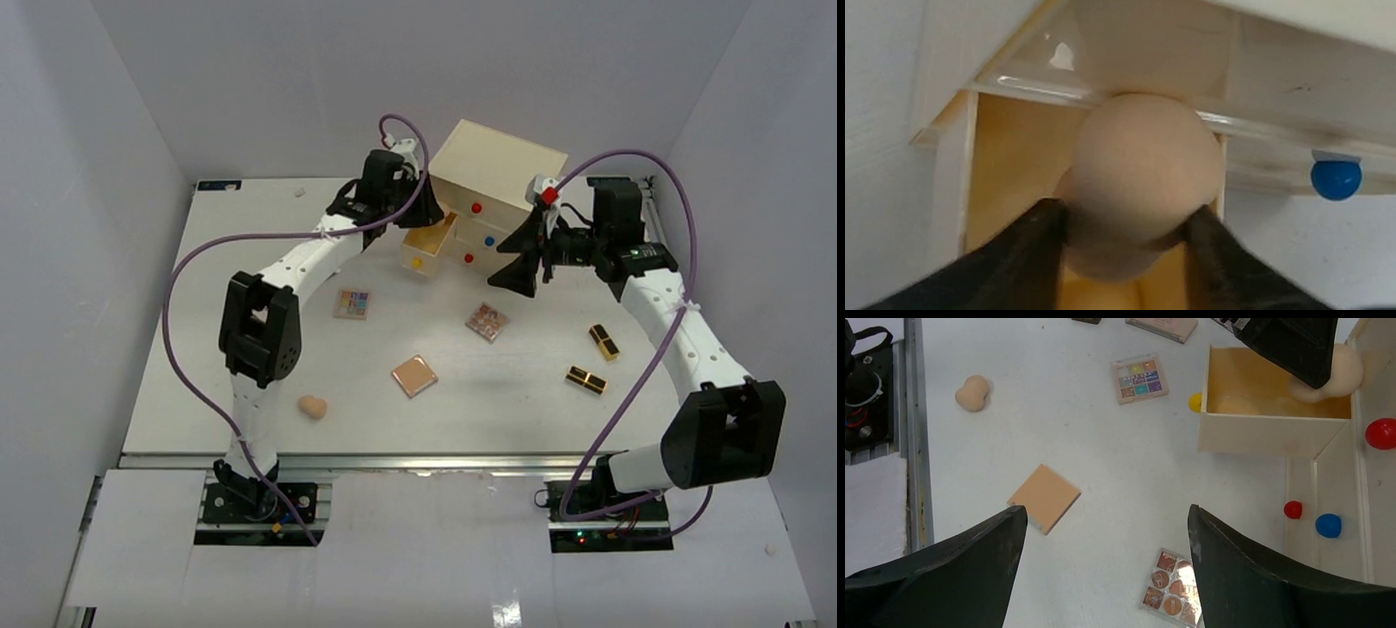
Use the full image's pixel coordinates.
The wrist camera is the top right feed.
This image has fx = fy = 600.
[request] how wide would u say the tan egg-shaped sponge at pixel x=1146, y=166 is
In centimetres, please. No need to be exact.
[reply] 4 centimeters.
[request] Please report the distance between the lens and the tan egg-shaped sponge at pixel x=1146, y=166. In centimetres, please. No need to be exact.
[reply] 13 centimeters.
